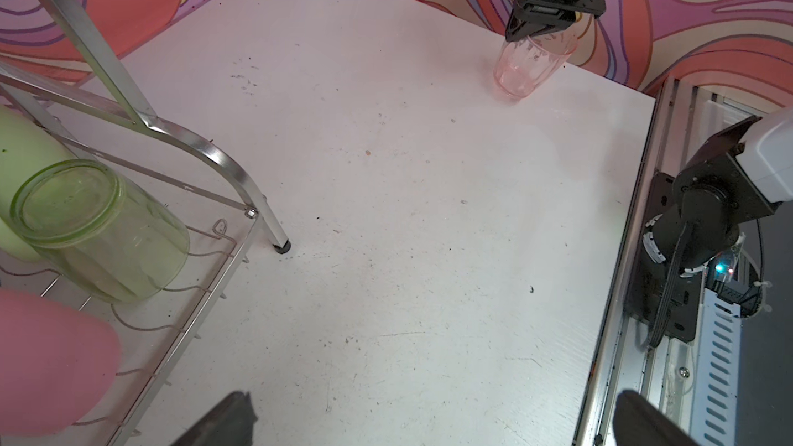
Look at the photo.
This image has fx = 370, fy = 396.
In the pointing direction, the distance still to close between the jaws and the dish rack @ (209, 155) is 206 mm.
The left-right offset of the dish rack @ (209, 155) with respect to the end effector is 165 mm to the left.
